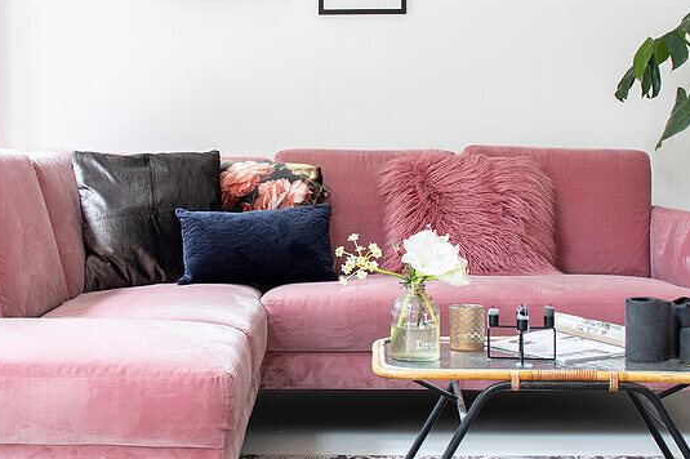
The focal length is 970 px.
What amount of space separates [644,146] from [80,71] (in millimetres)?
2237

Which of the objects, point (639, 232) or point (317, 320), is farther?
point (639, 232)

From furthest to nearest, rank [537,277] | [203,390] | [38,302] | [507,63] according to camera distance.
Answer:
[507,63], [537,277], [38,302], [203,390]

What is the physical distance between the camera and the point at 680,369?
194 centimetres

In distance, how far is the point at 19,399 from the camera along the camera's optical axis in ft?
6.25

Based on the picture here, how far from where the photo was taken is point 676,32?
124 inches

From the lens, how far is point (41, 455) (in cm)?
194

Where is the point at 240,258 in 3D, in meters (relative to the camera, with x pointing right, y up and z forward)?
(-0.33, -0.09, 3.14)

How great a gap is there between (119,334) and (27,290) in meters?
0.58

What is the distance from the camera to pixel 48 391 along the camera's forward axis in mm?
1903

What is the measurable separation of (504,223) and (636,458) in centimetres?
96

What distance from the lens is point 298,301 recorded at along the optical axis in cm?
294

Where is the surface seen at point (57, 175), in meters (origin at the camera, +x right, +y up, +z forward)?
(-0.90, 0.17, 3.11)

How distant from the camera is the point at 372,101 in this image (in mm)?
3798

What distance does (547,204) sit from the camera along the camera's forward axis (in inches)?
134

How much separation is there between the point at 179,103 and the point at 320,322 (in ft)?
4.39

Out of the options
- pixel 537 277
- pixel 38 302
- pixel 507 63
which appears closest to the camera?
pixel 38 302

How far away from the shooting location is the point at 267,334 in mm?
2896

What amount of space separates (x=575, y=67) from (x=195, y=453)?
243cm

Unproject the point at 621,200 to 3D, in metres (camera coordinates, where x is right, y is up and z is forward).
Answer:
(1.01, 0.11, 3.46)

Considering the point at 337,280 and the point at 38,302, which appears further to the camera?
the point at 337,280

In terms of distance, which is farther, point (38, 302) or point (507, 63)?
point (507, 63)

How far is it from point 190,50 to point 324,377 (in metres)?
1.54
